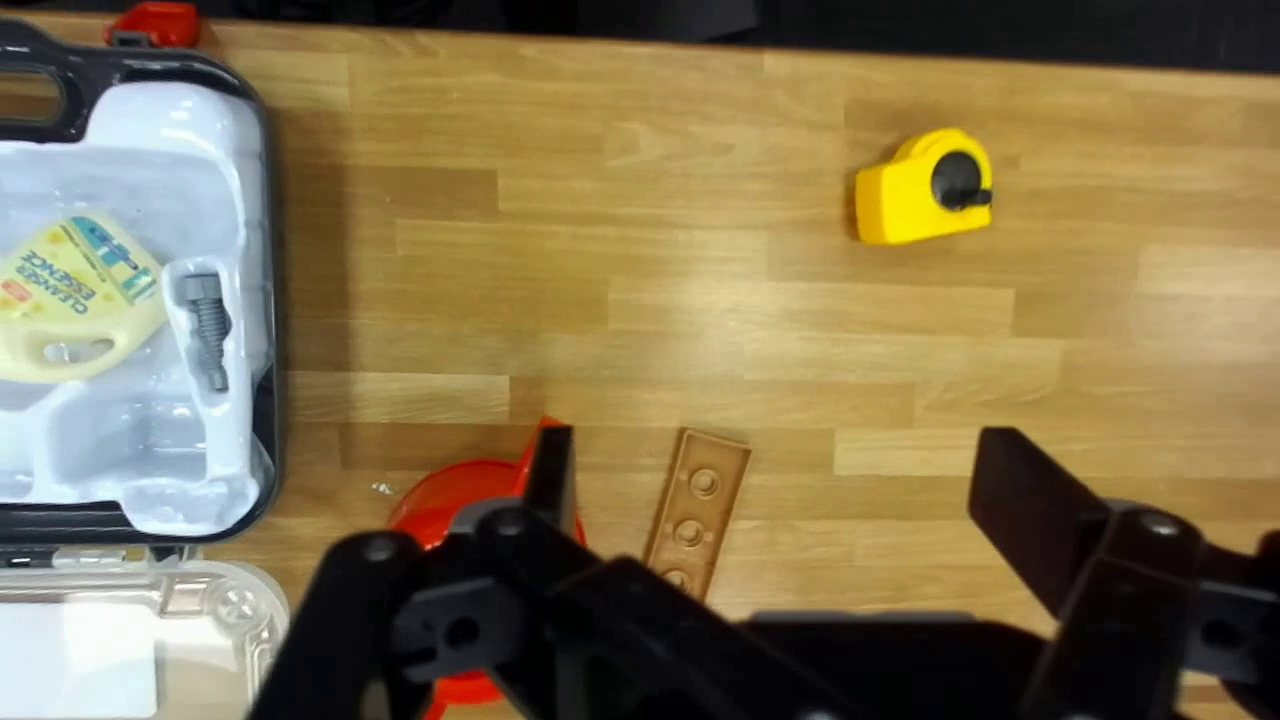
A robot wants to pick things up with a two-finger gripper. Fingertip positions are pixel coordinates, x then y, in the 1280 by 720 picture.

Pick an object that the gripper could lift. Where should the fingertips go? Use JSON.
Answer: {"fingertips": [[900, 120], [918, 256]]}

